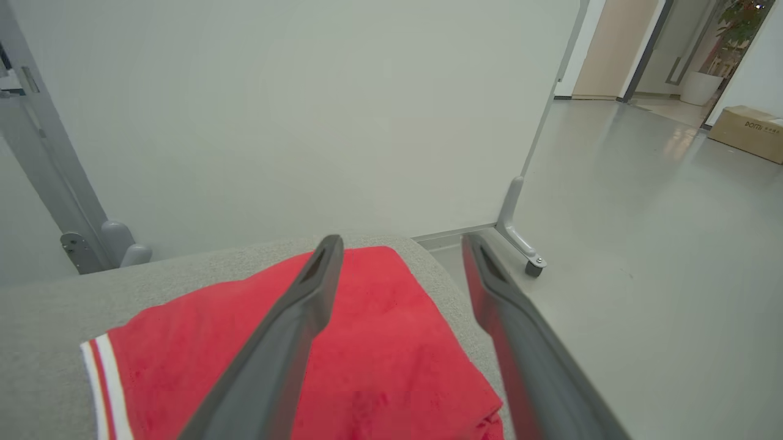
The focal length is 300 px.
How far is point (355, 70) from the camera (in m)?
0.510
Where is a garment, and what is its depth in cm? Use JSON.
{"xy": [378, 343], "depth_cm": 20.1}
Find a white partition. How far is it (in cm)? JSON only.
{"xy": [306, 110], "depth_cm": 51.7}
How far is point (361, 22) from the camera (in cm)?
47.0
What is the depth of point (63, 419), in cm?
16.6
